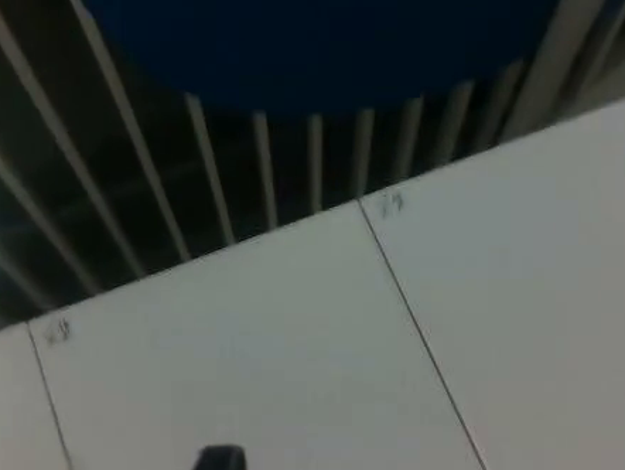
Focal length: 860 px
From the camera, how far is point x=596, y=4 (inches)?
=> 96.2 inches.
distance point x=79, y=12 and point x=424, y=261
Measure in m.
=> 1.208 meters.
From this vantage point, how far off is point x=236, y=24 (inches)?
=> 81.6 inches.
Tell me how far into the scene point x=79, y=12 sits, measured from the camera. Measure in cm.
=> 186.7 centimeters.
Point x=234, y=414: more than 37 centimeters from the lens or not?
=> Yes.
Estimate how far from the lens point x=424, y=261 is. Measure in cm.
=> 96.7 centimeters.
